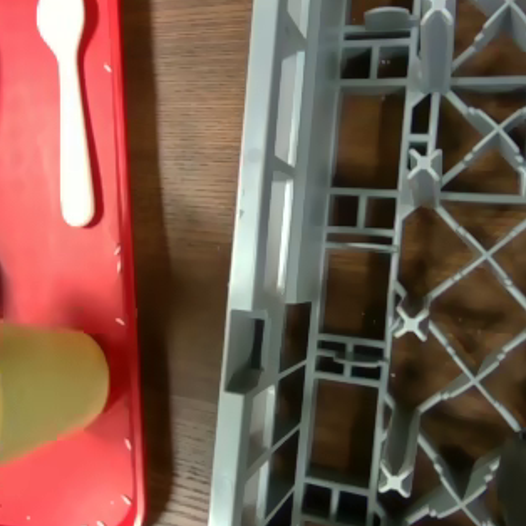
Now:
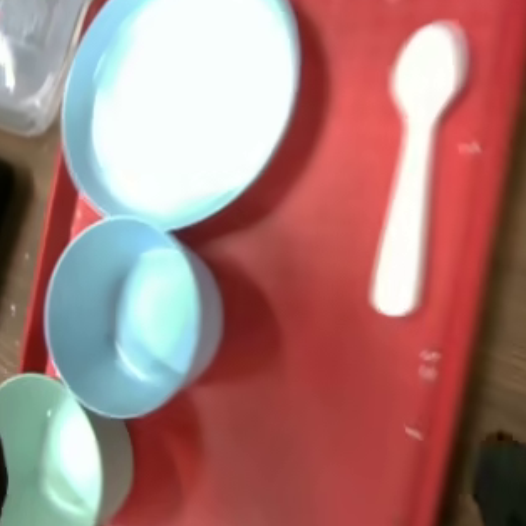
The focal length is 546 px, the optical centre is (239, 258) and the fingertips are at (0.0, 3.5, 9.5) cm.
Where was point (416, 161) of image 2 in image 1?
[70, 88]
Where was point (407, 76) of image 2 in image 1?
[46, 14]
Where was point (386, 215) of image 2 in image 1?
[59, 140]
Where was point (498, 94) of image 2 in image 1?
[113, 17]
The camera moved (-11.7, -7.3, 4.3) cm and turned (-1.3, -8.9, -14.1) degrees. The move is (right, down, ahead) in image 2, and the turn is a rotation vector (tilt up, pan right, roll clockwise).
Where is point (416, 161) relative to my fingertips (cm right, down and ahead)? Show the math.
In image 1: (70, 88)
Lens distortion: small
With the camera's turn undone = (70, 88) rotated by (1.3, 8.9, 14.1) degrees = (204, 54)
Parallax in x = 204 − 416 = -212 px
Pixels from centre = 204 − 239 = -35 px
Depth = (focal length × move right − pixels from centre × move ahead) / parallax = (546 × (-11.7) − (-35) × 4.3) / (-212) = (-6388.2 − (-150.5)) / (-212) = -6237.7 / (-212) = 29.4 cm
Right of the camera = (x − centre x) × depth / focal length = (416 − 239) × 29.4 / 546 = 9.5 cm
Down from the camera = (y − centre y) × depth / focal length = (161 − 258) × 29.4 / 546 = -5.2 cm
Offset = (right, down, depth) − fingertips = (9.5, -5.2, 29.4) − (0.0, 3.5, 9.5) = (9.5, -8.7, 19.9) cm
Between the fingers? no
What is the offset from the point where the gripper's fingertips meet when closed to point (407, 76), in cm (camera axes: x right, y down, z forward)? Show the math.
In image 1: (46, 14)
Lens distortion: small
With the camera's turn undone = (46, 14) rotated by (1.3, 8.9, 14.1) degrees = (199, -21)
Parallax in x = 199 − 407 = -208 px
Pixels from centre = 199 − 239 = -40 px
Depth = (focal length × move right − pixels from centre × move ahead) / parallax = (546 × (-11.7) − (-40) × 4.3) / (-208) = (-6388.2 − (-172)) / (-208) = -6216.2 / (-208) = 29.9 cm
Right of the camera = (x − centre x) × depth / focal length = (407 − 239) × 29.9 / 546 = 9.2 cm
Down from the camera = (y − centre y) × depth / focal length = (76 − 258) × 29.9 / 546 = -10.0 cm
Offset = (right, down, depth) − fingertips = (9.2, -10.0, 29.9) − (0.0, 3.5, 9.5) = (9.2, -13.5, 20.4) cm
Between the fingers? no
